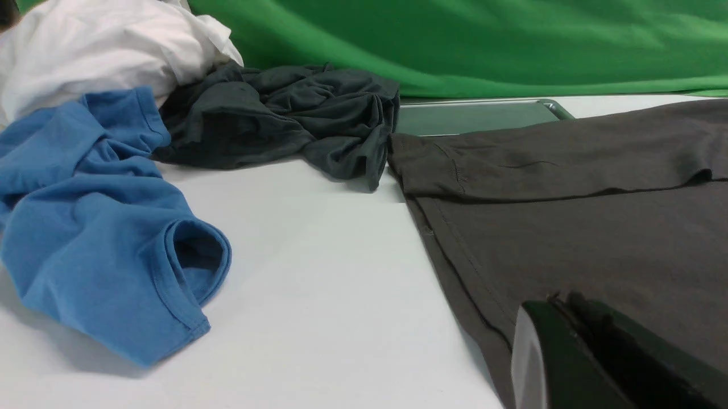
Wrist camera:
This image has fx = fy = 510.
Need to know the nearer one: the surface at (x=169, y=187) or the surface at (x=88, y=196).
the surface at (x=88, y=196)
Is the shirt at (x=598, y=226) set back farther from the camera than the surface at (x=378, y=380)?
yep
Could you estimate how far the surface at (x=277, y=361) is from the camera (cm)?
roughly 30.2 cm
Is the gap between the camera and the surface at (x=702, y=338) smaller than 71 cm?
yep
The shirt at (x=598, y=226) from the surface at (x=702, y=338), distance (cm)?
roughly 12.0 cm
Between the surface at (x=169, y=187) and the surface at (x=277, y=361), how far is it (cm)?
roughly 18.1 cm
